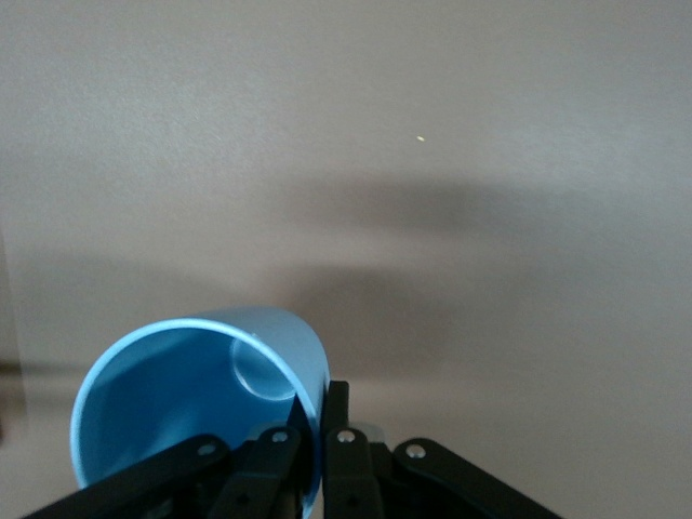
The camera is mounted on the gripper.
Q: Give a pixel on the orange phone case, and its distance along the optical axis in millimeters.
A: This photo doesn't show any orange phone case.
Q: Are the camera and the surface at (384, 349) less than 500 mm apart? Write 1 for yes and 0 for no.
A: 1
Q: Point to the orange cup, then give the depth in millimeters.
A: I don't see an orange cup.
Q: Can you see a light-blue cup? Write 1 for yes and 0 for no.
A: 1
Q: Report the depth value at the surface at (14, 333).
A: About 268 mm.
